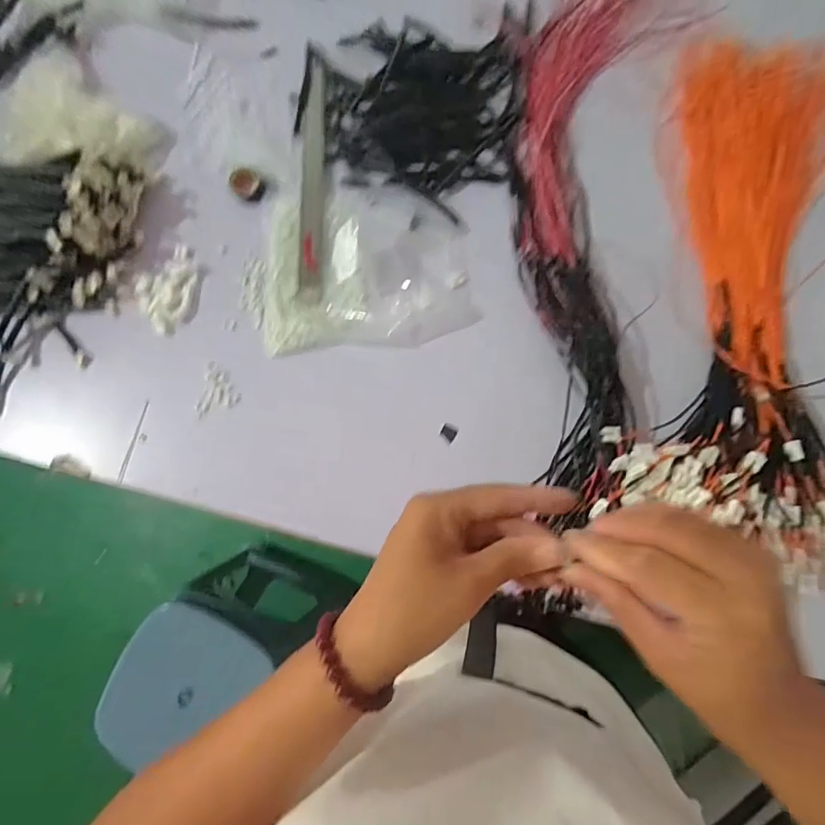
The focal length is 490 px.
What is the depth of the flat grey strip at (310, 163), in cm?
60.9
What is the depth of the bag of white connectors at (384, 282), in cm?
57.1
